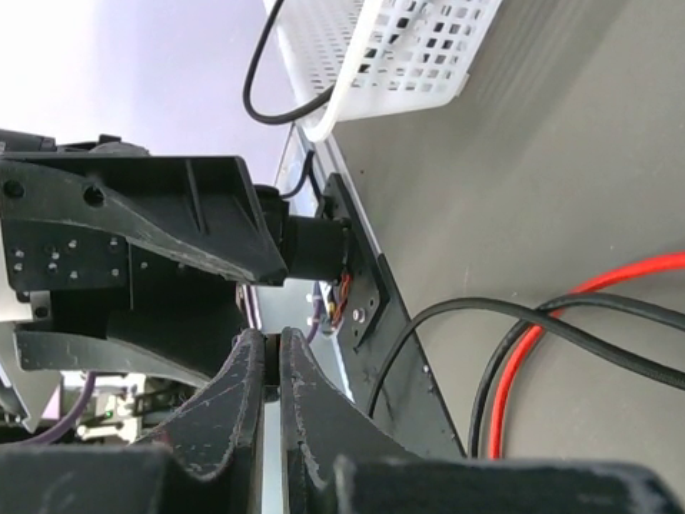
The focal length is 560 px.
To bring the tool in line with the basket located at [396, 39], nudge it right.
Along the gripper's pointing direction, the basket lies ahead of the fingertips by 0.241 metres.
